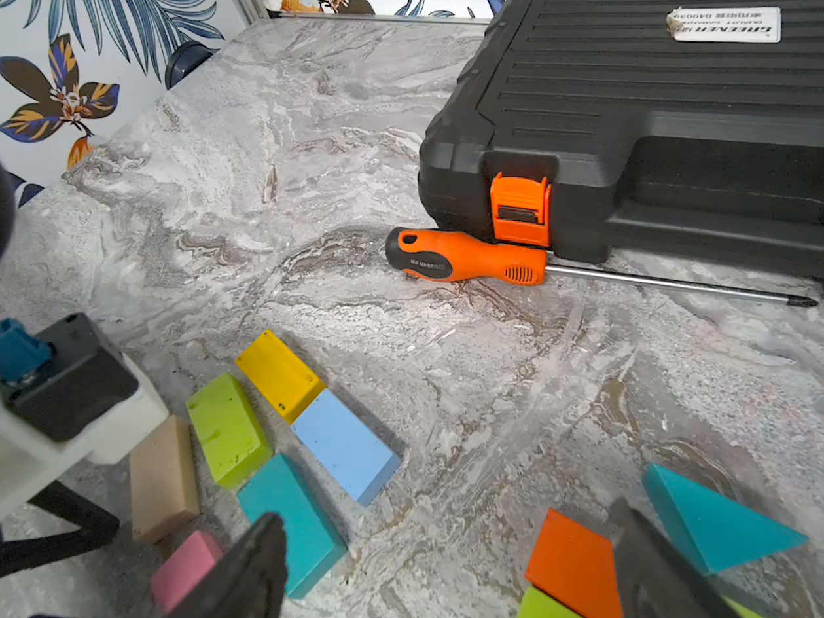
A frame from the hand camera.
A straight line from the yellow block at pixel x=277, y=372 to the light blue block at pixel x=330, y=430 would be two inches long.
